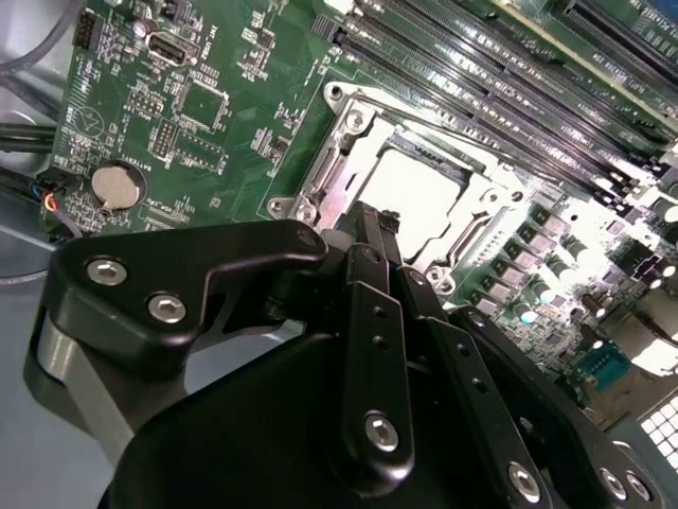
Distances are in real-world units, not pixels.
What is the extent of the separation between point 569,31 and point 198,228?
0.157 meters

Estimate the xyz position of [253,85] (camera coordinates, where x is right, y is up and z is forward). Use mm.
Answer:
(-34, 67, 167)

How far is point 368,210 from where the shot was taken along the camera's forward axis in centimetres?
15.2

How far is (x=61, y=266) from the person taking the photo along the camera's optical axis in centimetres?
6.8

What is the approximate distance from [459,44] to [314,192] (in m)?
0.081

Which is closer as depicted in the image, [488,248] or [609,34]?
[609,34]

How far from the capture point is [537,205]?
0.637 ft

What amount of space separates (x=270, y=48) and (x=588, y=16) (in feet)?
0.381

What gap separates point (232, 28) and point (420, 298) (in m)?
0.122

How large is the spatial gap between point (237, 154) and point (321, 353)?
4.78 inches

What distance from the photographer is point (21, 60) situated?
0.396 ft

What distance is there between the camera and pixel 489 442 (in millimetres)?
70

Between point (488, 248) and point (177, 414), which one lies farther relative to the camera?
point (488, 248)

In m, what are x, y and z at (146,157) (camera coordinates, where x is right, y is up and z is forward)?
(-0.083, 0.041, 0.180)

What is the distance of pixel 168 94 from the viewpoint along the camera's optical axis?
0.168 m

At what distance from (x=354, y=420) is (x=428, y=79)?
14.1 centimetres

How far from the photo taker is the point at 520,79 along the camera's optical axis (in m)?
0.164

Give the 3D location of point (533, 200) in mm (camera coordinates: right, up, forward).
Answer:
(90, 24, 193)

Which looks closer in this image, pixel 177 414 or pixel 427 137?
pixel 177 414

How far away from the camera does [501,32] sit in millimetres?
156

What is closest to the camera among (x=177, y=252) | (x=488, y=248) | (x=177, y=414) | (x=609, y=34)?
(x=177, y=414)

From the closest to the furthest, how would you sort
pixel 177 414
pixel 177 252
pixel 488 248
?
pixel 177 414 → pixel 177 252 → pixel 488 248

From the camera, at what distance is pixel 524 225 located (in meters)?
0.199
